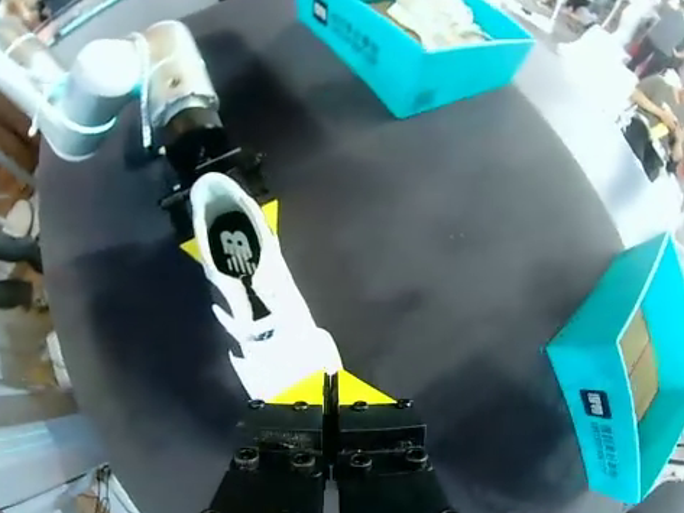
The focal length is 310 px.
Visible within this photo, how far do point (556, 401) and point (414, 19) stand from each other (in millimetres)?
740

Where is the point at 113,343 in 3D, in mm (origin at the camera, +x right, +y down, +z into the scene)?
(-310, 118, 317)

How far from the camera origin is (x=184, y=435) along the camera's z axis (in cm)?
29.7

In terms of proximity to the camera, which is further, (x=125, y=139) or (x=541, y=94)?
(x=541, y=94)

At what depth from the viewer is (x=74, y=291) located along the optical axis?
12.89 inches

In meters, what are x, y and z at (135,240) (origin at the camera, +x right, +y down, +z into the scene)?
(-0.290, -0.023, 0.357)

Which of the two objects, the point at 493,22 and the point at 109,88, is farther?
the point at 493,22

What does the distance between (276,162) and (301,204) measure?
0.075 meters

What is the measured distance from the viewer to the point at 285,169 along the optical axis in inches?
15.79

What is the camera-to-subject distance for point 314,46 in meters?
0.481

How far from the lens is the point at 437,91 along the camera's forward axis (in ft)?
1.329

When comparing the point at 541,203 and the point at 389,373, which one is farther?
the point at 541,203

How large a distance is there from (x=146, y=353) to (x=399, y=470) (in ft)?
1.230

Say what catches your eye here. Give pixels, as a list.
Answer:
- teal box (621,398)

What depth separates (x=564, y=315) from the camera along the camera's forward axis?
14.79 inches

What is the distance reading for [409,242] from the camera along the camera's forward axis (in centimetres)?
38.7

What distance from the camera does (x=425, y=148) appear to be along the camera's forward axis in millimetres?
430

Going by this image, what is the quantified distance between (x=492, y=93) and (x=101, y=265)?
74.3 centimetres
